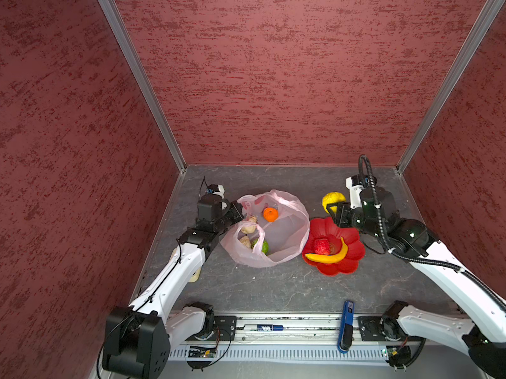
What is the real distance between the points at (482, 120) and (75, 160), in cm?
126.0
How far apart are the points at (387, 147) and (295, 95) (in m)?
0.568
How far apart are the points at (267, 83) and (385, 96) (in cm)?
50.3
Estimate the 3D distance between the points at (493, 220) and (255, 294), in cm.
82.8
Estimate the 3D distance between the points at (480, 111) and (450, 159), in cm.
19.6
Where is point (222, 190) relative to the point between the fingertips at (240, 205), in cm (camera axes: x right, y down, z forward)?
-4.6, -5.6, -7.3
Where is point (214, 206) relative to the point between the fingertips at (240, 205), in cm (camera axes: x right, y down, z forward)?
-3.1, -1.5, -21.5
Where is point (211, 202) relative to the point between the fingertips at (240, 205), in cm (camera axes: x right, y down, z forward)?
-3.9, -2.5, -22.3
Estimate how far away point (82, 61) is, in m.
0.642
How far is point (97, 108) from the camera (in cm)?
69.6
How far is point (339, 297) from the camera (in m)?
0.823
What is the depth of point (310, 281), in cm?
85.8
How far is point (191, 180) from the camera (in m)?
1.180
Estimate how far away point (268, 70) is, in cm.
87.1
